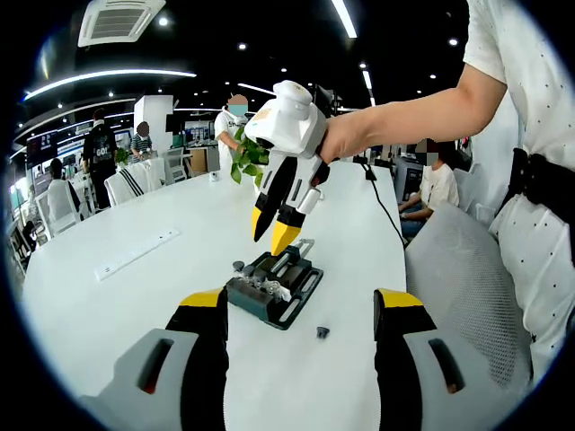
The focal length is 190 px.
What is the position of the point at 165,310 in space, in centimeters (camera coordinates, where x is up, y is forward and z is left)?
(-18.3, 24.5, 22.0)

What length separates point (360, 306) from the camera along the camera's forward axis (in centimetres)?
28.7

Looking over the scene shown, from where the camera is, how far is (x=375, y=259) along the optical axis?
42.4cm

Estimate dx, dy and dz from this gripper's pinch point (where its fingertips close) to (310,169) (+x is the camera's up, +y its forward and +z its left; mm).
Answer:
(98, 74, -19)

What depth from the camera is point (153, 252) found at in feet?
1.310

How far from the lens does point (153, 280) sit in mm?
306

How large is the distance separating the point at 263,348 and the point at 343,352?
116 millimetres

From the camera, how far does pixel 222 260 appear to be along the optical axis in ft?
1.341

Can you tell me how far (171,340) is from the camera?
4.8cm

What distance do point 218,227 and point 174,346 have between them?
0.549m

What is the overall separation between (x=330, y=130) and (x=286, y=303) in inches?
10.38

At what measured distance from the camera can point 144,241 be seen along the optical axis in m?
0.441

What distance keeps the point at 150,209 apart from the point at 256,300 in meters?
0.728

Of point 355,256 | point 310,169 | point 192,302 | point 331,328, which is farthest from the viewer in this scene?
point 355,256

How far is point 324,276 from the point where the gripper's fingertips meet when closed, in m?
0.282

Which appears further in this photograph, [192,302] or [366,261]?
[366,261]

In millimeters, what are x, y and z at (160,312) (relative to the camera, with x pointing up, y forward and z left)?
(-186, 237, 229)

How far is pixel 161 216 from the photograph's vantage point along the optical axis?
0.613 meters

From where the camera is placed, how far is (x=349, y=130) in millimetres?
187

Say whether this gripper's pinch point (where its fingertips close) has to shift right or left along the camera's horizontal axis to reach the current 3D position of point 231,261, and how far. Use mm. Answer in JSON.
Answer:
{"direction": "left", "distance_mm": 137}

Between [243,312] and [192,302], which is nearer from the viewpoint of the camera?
[192,302]

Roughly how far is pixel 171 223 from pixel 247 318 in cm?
48.2

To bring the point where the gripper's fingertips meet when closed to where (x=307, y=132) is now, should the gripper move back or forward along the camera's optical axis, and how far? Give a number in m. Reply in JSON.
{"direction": "forward", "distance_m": 0.045}

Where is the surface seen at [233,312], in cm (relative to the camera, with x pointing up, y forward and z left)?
(-17.7, 27.0, 9.4)

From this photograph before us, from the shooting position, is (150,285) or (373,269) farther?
(373,269)

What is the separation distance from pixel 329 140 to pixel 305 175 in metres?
0.046

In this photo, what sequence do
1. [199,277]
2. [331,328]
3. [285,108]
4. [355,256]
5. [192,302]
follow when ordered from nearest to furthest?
1. [192,302]
2. [285,108]
3. [331,328]
4. [199,277]
5. [355,256]
